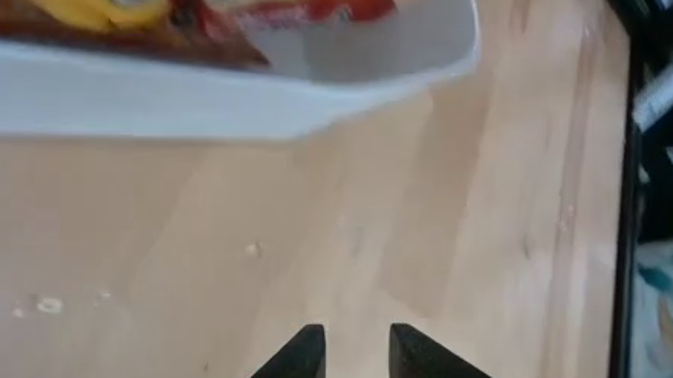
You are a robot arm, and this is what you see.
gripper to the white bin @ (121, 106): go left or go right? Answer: left
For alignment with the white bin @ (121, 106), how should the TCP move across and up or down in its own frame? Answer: Move 2.5 in left and 1.9 in up.
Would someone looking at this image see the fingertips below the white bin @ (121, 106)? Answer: Yes.
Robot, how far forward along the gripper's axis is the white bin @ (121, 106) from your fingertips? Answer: Roughly 1.9 in ahead of the tips.
